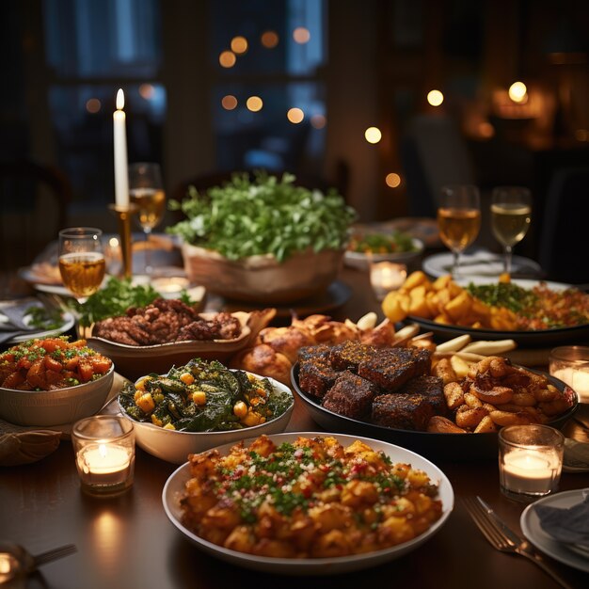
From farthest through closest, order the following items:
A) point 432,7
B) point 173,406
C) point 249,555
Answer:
point 432,7
point 173,406
point 249,555

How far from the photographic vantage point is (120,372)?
182 centimetres

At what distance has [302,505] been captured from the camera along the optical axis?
1135mm

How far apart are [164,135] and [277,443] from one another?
633 cm

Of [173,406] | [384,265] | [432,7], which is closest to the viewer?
[173,406]

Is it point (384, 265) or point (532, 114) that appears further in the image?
point (532, 114)

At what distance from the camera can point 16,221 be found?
291 inches

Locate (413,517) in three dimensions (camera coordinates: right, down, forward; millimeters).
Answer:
(159, 299, 1131)

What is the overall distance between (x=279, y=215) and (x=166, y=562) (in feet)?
4.35

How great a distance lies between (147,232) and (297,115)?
4.99 meters

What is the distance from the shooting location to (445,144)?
571 centimetres

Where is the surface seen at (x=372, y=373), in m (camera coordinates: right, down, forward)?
(0.14, 0.14, 1.54)

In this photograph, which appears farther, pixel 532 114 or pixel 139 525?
pixel 532 114

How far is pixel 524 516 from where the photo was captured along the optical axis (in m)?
1.20

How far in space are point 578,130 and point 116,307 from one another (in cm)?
602

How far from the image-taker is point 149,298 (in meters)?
2.06

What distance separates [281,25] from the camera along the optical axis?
734 centimetres

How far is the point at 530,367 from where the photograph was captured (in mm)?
1931

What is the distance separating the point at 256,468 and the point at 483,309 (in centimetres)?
97

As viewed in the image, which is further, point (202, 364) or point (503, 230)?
point (503, 230)

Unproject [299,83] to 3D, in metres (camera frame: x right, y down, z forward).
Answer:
(0.05, -1.85, 7.38)

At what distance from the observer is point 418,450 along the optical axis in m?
1.41

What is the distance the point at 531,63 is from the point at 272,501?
680 cm
